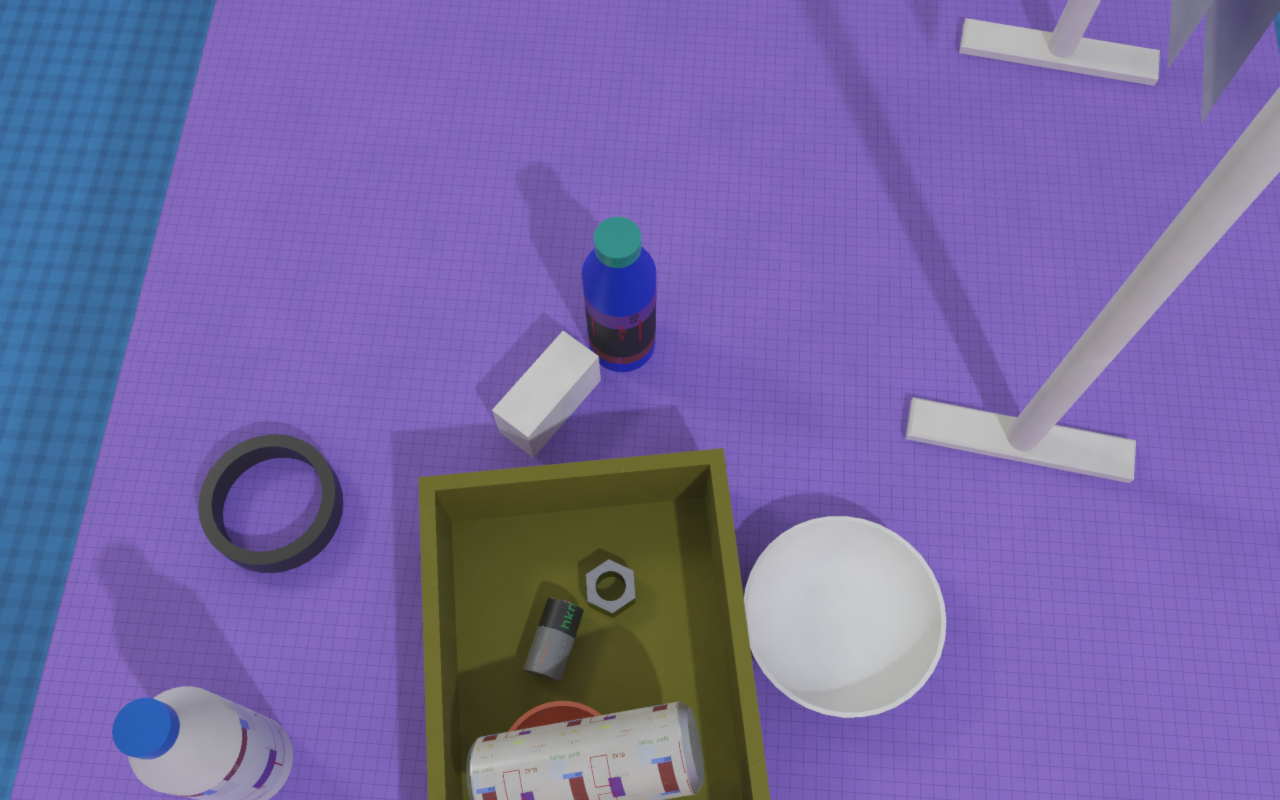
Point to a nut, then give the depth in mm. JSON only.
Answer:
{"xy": [602, 574], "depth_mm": 806}

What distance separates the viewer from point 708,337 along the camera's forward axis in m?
0.891

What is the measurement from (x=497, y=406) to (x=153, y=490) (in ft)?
0.843

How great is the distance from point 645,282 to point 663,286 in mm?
132

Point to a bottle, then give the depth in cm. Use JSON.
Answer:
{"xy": [203, 746], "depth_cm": 64.4}

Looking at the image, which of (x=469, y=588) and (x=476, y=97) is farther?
(x=476, y=97)

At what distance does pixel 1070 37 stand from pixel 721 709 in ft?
1.958

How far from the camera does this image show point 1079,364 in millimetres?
712

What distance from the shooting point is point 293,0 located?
101.3cm

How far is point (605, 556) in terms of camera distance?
82.5cm

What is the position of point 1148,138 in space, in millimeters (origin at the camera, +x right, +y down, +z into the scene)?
(410, -211, 956)

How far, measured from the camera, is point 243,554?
80.5cm

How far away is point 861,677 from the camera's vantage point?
0.789 meters

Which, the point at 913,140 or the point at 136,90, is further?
the point at 136,90

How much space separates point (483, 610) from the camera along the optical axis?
811 millimetres

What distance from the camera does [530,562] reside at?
823mm

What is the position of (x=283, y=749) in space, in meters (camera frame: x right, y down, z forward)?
(-0.228, 0.223, 0.758)

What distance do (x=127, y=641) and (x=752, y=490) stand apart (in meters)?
0.442

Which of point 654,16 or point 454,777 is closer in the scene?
point 454,777
